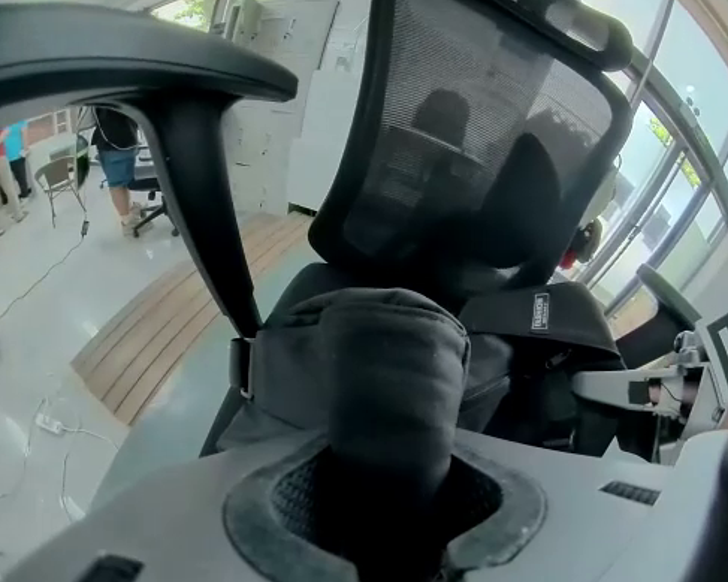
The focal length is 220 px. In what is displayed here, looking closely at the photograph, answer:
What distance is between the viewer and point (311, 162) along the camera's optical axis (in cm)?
157.6

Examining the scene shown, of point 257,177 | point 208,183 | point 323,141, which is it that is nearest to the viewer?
point 208,183

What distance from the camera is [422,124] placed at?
1.022ft

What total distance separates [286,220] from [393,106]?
166.7 centimetres

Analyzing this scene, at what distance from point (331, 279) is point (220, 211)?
0.246 m

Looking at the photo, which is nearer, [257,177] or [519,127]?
[519,127]

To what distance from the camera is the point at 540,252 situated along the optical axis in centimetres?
36.7

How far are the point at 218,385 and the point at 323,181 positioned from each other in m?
1.502

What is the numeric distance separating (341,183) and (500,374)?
1.137ft

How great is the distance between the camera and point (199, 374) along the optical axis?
27.77 inches

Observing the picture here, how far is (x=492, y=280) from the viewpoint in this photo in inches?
16.25

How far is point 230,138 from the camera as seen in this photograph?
1.610 meters

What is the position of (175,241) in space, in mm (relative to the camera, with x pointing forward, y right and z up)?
(1514, -1477, 419)

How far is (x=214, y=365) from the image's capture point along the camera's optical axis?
2.443ft

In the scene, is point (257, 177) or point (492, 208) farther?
point (257, 177)

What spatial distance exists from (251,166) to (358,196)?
1.879m

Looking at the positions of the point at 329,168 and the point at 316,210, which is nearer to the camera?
the point at 329,168

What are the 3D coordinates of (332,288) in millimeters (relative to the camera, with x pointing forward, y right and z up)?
(379, -53, 6)

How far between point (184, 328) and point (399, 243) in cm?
101.4

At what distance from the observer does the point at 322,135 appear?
4.765ft

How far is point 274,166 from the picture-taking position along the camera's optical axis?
169.5 centimetres

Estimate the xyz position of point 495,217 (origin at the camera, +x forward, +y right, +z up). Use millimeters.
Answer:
(358, 228, 134)

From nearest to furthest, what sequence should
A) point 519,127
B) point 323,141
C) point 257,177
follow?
point 519,127 < point 323,141 < point 257,177
